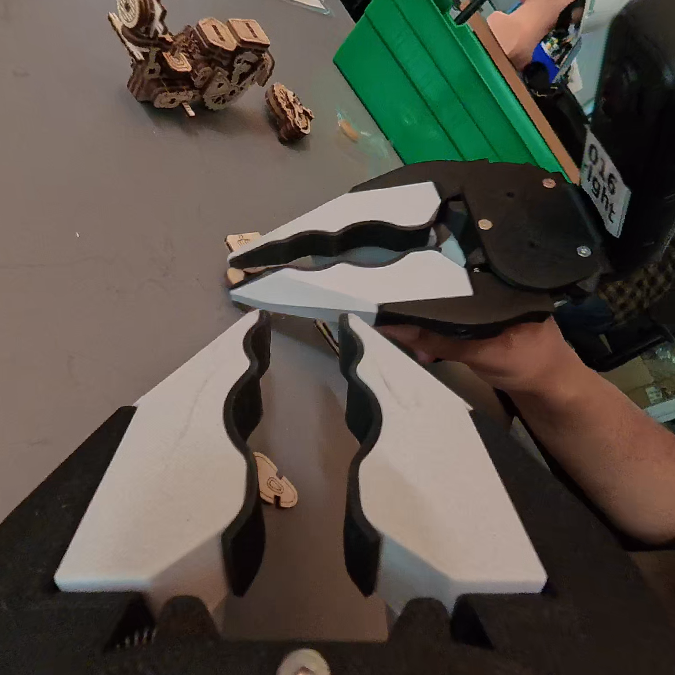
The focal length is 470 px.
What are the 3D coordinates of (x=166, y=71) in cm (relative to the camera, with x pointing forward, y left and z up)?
(22.9, 8.4, 12.7)

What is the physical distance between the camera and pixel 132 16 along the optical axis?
19.1 centimetres

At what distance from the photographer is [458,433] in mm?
89

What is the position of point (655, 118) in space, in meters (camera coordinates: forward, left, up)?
(0.151, -0.095, 0.065)

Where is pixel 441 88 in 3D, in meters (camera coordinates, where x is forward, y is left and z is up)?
(0.462, -0.096, 0.233)

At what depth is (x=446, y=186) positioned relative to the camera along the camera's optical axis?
0.745 feet

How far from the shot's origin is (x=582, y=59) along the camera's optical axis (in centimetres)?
530.5

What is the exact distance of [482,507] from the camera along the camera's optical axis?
0.074 m

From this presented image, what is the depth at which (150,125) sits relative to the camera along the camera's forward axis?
0.232 m

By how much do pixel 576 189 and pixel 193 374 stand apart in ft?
0.657

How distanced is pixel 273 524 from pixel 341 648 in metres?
0.128

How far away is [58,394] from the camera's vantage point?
13.7 centimetres

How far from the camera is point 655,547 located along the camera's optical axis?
35.3 centimetres

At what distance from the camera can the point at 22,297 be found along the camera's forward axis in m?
0.144
